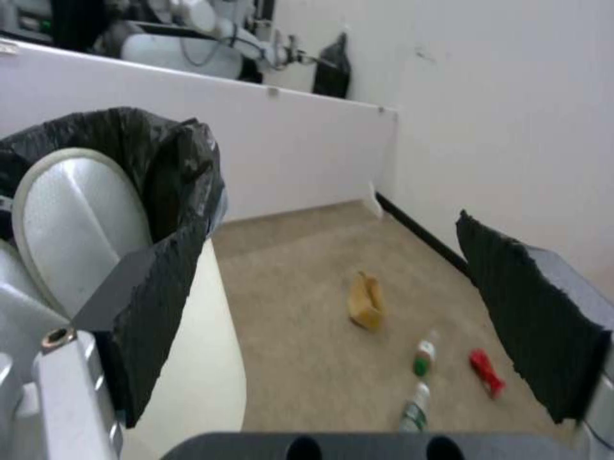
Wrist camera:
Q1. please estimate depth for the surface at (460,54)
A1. 1.48 metres

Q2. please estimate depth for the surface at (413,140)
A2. 1.67 metres

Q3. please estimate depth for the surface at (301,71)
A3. 2.23 metres

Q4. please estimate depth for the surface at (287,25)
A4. 2.30 metres

